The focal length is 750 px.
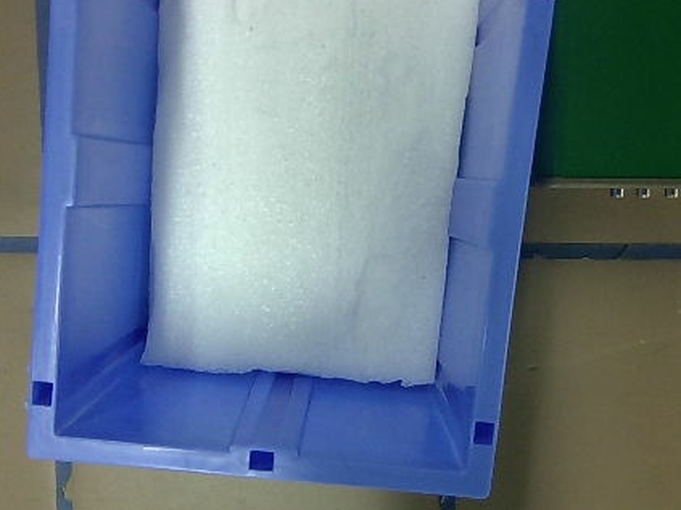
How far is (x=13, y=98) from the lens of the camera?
445 mm

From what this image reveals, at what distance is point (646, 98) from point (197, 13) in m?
0.239

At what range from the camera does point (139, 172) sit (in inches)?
15.64

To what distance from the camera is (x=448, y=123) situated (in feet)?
1.359

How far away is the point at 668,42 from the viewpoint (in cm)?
37.1

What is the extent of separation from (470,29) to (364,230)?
12.4cm

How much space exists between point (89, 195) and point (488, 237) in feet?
0.574

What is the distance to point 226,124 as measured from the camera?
0.413m

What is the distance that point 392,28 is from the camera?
41.0 cm

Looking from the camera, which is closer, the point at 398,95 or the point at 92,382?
the point at 92,382

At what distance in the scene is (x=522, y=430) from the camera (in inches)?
18.23

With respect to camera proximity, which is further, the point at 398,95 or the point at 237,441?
the point at 398,95

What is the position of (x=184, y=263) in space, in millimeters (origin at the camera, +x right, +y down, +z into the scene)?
(-87, 5, 419)

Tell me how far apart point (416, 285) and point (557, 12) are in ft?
0.527

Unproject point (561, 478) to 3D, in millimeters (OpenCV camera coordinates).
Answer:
(140, 142, 466)

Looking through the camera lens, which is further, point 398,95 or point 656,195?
point 656,195

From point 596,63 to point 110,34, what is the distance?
233mm

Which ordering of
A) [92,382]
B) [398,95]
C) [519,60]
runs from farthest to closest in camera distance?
[398,95] → [92,382] → [519,60]

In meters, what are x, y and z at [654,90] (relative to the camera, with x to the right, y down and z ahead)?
(0.158, -0.083, 0.372)

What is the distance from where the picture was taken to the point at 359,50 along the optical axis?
1.348ft

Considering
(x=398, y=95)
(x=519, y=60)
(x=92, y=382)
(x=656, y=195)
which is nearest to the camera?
(x=519, y=60)

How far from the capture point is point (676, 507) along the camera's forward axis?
46.8 centimetres

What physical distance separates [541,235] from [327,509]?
0.217 m
